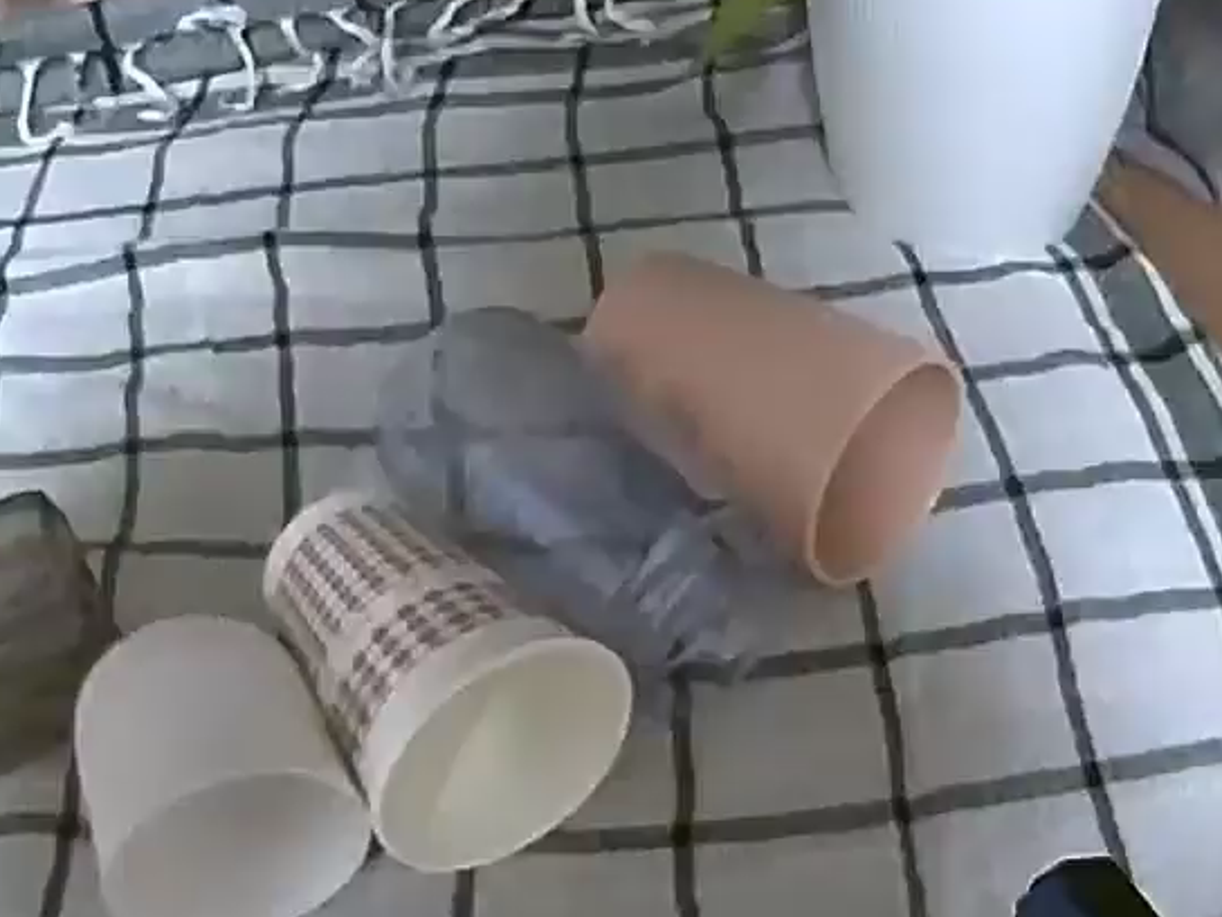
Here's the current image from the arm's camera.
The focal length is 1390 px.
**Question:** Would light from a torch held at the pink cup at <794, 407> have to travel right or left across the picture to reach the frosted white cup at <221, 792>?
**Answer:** left

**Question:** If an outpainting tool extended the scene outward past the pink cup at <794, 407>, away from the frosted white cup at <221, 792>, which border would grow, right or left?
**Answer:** right

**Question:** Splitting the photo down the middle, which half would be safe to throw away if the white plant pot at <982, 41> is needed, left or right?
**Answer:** left

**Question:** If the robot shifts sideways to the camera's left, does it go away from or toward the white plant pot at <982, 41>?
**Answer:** away from

